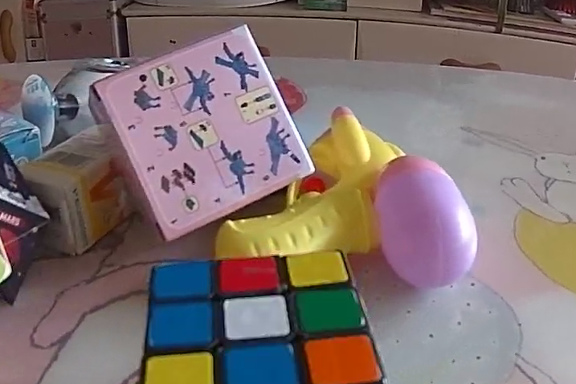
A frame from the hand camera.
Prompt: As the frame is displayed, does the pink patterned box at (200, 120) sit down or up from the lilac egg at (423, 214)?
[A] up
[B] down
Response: A

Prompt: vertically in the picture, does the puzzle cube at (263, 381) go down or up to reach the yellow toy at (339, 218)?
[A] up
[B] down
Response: A

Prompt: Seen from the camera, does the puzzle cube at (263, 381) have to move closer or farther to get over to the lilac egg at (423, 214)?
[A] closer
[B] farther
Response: B

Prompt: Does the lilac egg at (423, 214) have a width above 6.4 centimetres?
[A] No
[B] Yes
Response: A

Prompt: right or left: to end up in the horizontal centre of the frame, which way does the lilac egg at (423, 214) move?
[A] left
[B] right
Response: A

